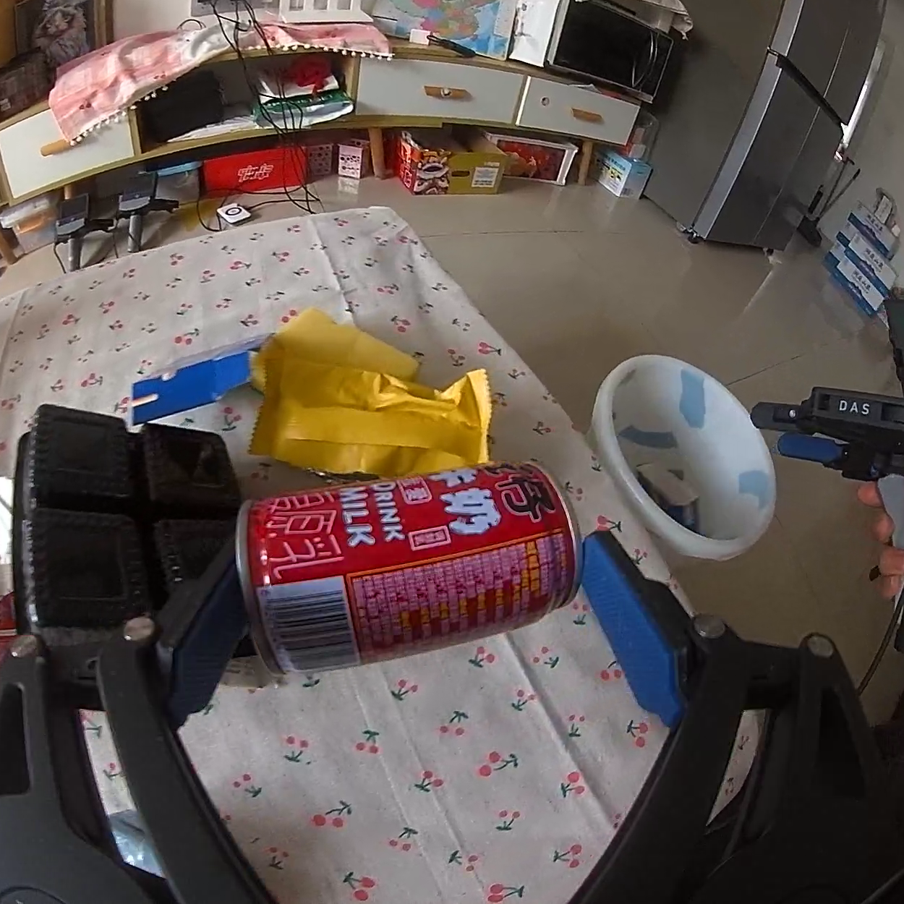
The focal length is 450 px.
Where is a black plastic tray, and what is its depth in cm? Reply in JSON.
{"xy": [108, 514], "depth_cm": 13.6}
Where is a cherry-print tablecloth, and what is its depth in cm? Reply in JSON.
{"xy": [411, 767], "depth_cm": 15.5}
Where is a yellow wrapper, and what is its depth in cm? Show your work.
Pixel: (361, 406)
Edges: (263, 404), (487, 430)
Size in the image = √((487 - 263)² + (430 - 404)²) = 226 px
Real size ≈ 11.5 cm
Distance from the camera = focal length × real size / size in the image = 450 × 11.5 / 226 = 22.9 cm
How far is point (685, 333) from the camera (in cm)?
94.0
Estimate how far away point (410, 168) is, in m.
1.07
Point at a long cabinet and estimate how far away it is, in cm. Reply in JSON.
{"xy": [440, 95], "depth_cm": 94.3}
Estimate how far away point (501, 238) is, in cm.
103.3
